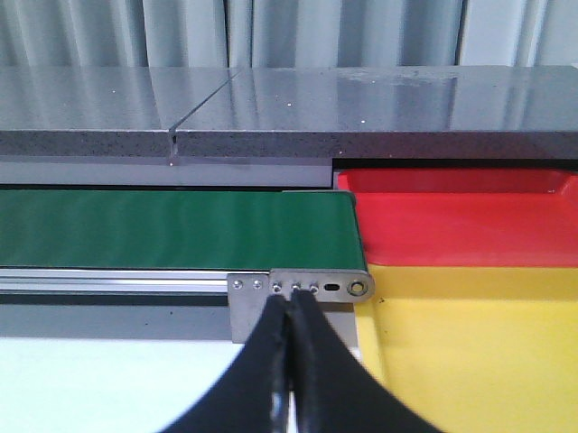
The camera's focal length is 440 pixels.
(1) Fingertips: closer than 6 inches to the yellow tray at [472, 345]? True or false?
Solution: false
